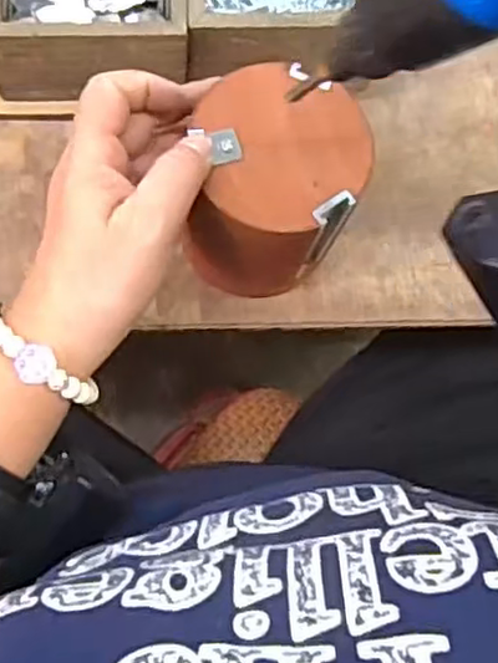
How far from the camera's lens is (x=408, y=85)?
1.463 feet

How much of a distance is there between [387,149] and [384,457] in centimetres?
18.4

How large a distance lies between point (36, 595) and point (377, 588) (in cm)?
9.5

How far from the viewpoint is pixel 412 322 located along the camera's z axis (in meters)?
0.422

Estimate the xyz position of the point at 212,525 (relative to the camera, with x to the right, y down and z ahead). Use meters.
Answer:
(-0.014, 0.065, 0.281)

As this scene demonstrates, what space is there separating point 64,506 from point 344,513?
0.390 ft

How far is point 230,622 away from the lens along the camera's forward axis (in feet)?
0.709

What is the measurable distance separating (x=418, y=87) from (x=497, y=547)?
0.291 metres

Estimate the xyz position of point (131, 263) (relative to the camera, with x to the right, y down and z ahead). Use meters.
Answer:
(-0.043, -0.026, 0.284)

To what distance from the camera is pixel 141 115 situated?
1.053 feet

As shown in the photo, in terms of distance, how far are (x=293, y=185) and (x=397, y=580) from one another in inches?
6.23

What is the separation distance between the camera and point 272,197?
1.043ft

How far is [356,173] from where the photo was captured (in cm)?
32.6

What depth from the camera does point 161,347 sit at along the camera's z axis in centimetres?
106.8

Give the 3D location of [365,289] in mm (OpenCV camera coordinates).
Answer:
(60, -24, 421)

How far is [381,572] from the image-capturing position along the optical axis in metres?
0.230

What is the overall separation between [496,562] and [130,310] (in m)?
0.144

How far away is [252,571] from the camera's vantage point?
23.5cm
